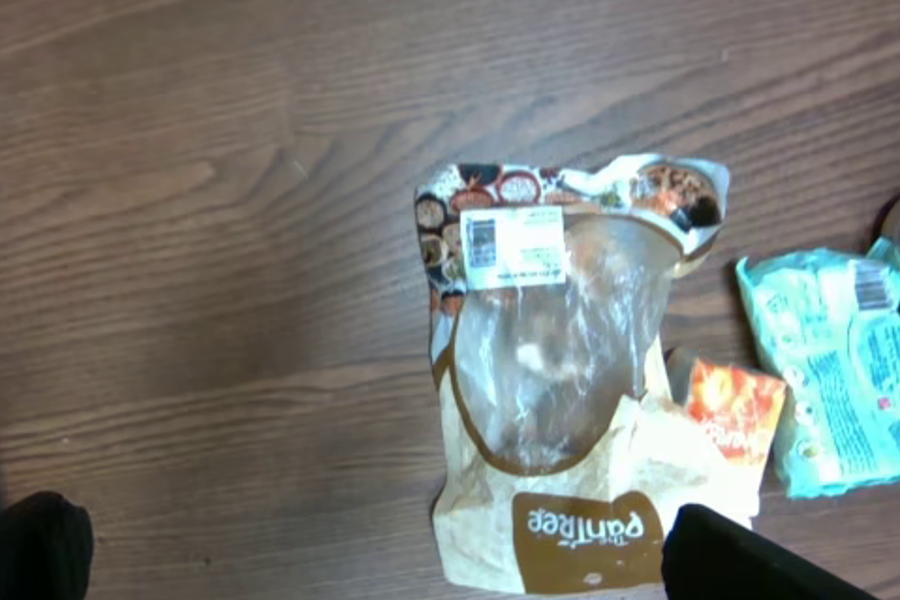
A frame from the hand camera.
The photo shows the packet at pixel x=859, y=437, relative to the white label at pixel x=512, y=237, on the right.
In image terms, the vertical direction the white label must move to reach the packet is down.
